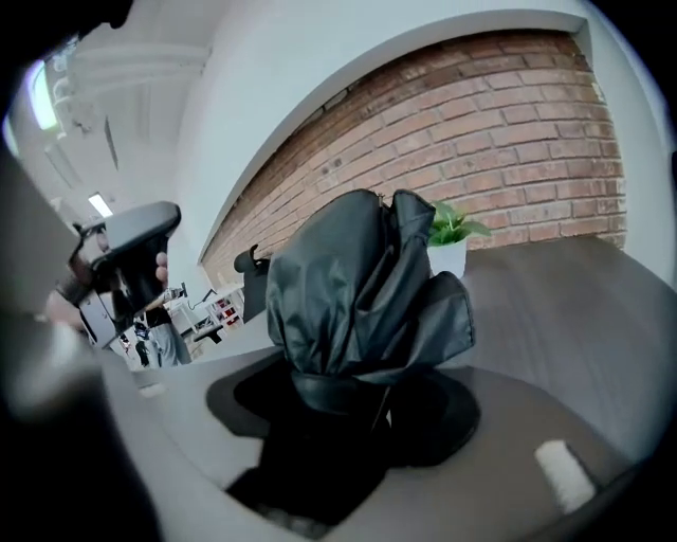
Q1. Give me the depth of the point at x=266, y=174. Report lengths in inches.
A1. 31.0 inches

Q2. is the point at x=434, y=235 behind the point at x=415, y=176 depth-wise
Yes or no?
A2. No

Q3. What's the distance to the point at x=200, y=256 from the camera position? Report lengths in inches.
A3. 97.6 inches

